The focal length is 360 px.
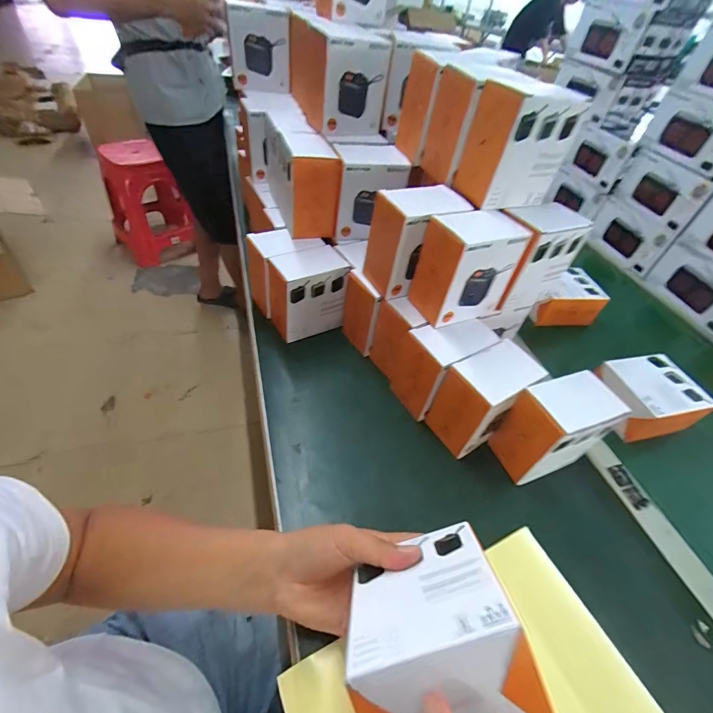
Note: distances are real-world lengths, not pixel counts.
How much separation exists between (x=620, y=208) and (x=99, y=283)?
182.0 centimetres

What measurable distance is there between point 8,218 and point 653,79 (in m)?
2.047

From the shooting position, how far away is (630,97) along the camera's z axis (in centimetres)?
79.2

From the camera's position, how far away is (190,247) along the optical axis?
1571 millimetres

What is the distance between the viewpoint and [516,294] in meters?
0.464

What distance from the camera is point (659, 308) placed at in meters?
0.750

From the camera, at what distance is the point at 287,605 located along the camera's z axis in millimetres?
284

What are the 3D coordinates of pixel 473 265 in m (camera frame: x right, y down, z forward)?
(0.123, -0.097, 0.385)

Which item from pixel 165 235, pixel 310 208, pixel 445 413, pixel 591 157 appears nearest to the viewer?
pixel 445 413

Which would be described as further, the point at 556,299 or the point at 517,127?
the point at 556,299

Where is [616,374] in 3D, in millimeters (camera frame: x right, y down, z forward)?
(360, 25, 504)

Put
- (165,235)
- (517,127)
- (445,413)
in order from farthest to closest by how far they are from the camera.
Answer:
(165,235)
(445,413)
(517,127)

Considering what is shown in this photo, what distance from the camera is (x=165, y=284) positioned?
153.9 centimetres

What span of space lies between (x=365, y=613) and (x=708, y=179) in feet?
2.990

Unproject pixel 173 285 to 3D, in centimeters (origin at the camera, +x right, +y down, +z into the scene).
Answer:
(-77.6, -30.0, 154.3)

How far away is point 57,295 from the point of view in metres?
1.508

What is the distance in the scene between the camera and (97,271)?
59.93 inches

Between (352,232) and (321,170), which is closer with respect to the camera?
(321,170)

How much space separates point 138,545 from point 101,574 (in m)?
0.037

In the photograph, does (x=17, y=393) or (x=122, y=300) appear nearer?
(x=17, y=393)

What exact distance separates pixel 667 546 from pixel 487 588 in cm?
33.8

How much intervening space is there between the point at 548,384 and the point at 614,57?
2.647ft

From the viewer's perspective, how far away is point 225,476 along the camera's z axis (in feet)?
4.025
